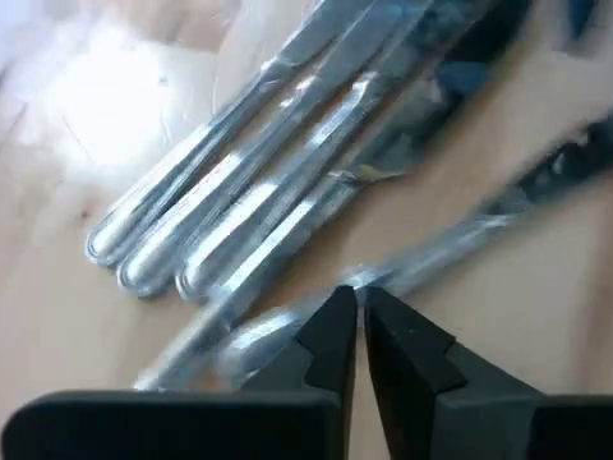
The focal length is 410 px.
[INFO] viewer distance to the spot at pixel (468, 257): 5.5 in
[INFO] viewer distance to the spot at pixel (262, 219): 6.2 in
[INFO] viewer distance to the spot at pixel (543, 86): 6.0 in
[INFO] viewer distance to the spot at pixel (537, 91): 6.0 in
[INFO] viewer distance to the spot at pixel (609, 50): 5.9 in
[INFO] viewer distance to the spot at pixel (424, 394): 2.4 in
